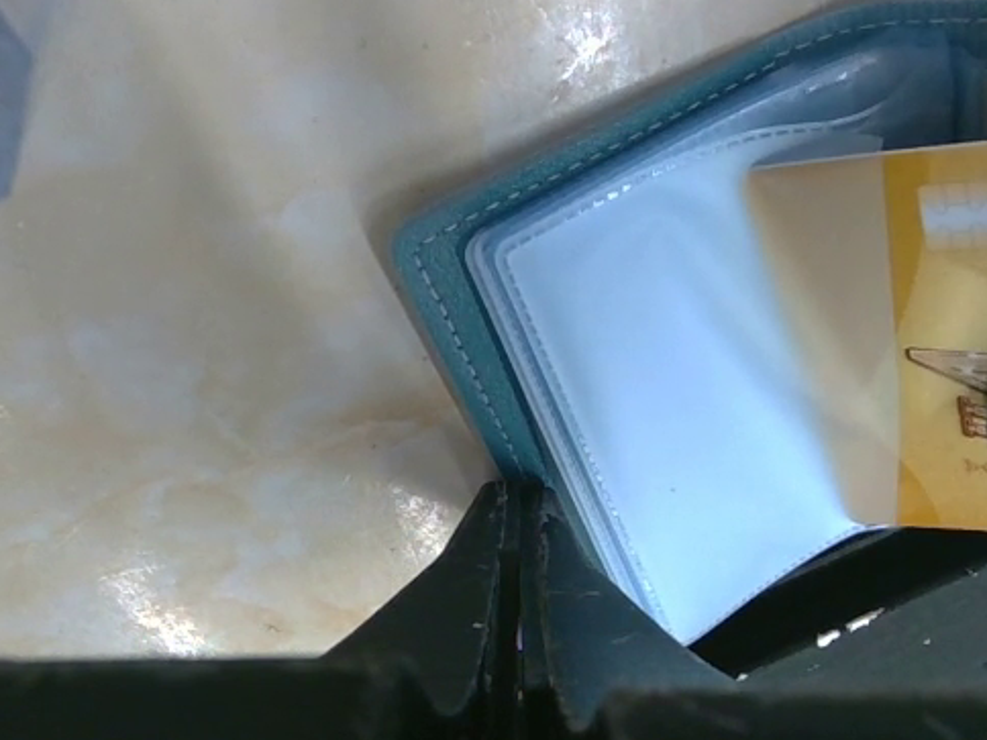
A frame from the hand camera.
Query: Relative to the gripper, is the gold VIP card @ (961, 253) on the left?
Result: no
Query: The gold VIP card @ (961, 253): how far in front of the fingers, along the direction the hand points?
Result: about 0.3 inches
